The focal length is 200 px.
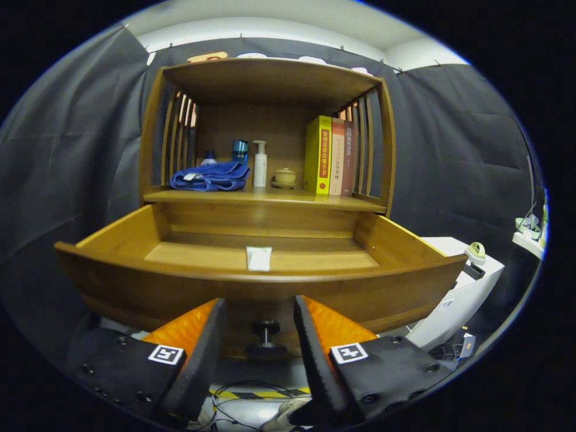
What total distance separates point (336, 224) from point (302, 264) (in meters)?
0.202

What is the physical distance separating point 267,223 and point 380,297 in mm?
374

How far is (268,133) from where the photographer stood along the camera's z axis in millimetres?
688

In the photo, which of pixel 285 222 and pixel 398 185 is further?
pixel 398 185

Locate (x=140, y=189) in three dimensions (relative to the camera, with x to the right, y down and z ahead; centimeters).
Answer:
(-31.4, -7.1, 33.2)

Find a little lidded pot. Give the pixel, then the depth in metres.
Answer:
(285, 176), 0.661 metres

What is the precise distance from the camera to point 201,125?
25.23 inches

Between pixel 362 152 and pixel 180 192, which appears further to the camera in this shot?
pixel 362 152

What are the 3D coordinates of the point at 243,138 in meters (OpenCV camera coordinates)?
(-0.158, -0.339, 0.682)

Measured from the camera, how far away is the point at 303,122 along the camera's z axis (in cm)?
69.2

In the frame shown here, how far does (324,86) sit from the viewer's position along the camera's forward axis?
1.489 feet

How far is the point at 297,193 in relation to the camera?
54.4cm

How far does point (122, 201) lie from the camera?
0.786m

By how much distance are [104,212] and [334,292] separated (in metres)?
1.096

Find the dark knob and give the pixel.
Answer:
(265, 329)

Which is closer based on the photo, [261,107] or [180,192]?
[180,192]

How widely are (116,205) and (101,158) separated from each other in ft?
1.024

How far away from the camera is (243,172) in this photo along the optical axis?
21.04 inches

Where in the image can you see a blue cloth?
(210,177)

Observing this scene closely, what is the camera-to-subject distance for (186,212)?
1.520ft

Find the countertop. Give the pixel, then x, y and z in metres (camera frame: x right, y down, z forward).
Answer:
[233,196], at (-0.114, -0.048, 0.398)
